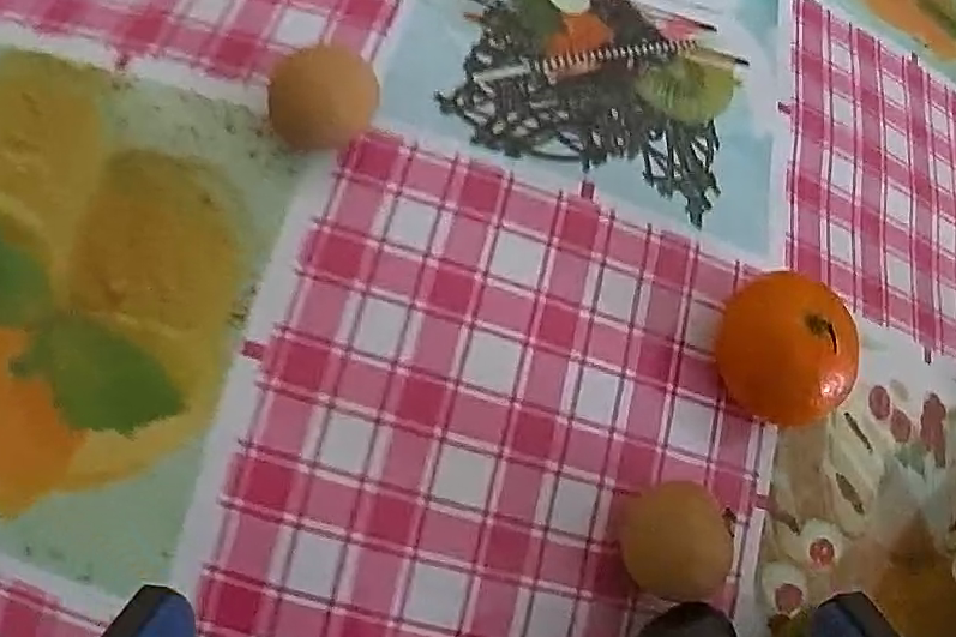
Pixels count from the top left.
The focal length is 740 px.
* **the orange distance from lens:** 16.2cm
* **the brown fruit width across:** 2.6cm
* **depth to the brown fruit:** 15.0cm
* **3D distance between the brown fruit at pixel (674, 540) and the orange at pixel (785, 349):** 5.1cm
